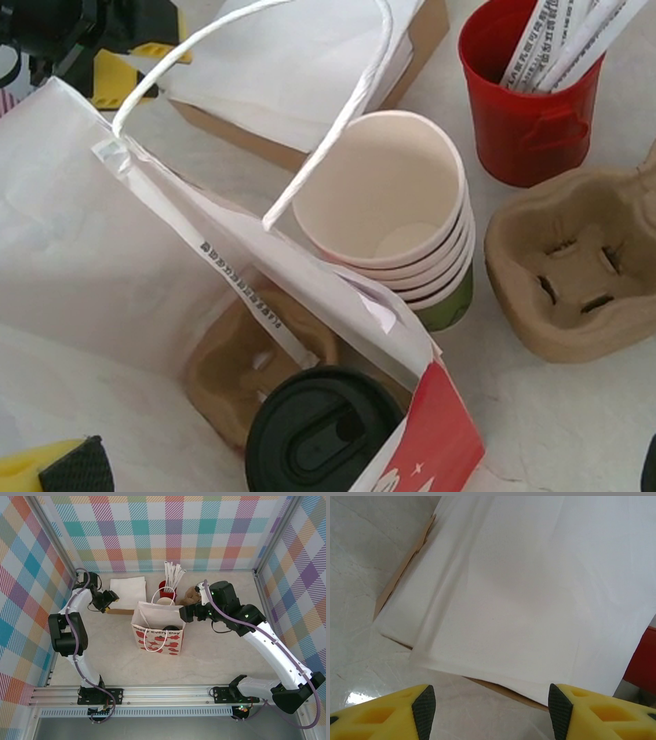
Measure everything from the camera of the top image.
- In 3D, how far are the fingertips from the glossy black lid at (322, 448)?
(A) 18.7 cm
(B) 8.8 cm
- (A)
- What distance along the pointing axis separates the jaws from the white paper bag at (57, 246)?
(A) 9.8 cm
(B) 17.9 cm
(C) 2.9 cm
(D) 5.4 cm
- (B)
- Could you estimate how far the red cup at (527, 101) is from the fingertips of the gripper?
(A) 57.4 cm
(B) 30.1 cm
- (B)
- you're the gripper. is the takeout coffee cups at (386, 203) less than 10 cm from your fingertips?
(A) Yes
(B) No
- (B)
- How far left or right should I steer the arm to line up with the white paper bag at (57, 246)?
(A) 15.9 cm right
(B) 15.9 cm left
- (B)
